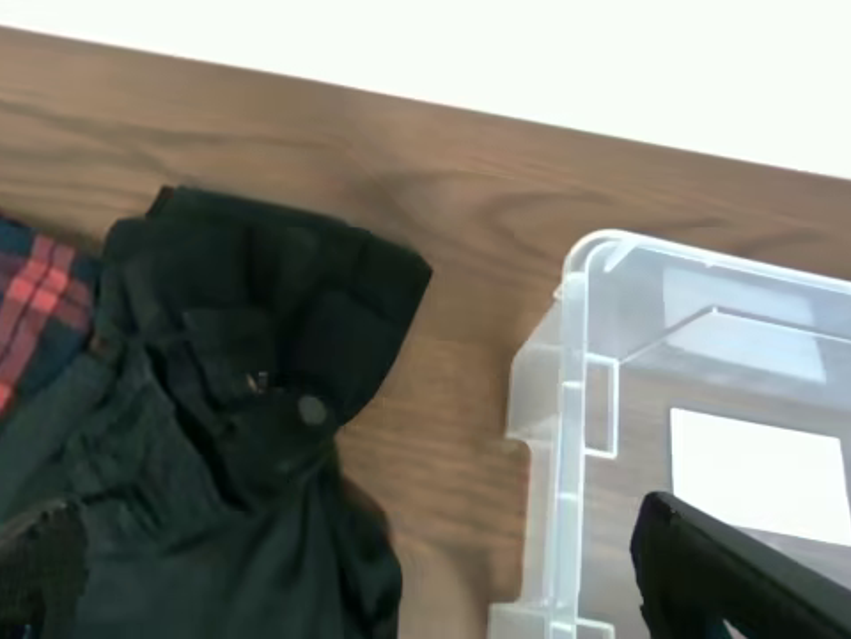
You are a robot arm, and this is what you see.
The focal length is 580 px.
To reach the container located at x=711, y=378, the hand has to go right.
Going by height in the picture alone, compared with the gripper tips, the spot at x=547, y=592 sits lower.
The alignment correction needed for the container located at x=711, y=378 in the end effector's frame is 258 mm right and 142 mm down.
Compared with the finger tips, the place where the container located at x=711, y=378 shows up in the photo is higher.
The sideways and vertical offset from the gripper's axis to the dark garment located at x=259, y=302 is 53 mm left and 73 mm down.
